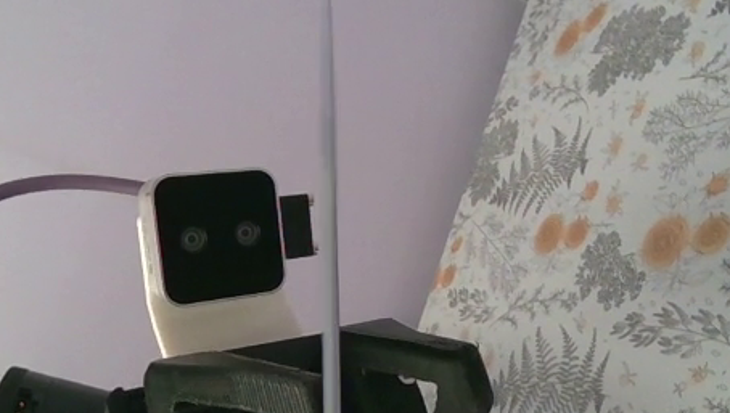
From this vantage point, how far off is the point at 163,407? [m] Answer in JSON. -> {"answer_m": 0.180}
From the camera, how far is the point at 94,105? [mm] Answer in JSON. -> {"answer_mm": 740}
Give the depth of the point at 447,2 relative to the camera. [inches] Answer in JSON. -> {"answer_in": 35.5}
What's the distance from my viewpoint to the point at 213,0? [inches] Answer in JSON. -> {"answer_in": 31.3}
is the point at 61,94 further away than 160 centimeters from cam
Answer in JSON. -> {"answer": false}
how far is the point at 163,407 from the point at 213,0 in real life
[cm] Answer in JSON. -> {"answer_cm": 68.7}
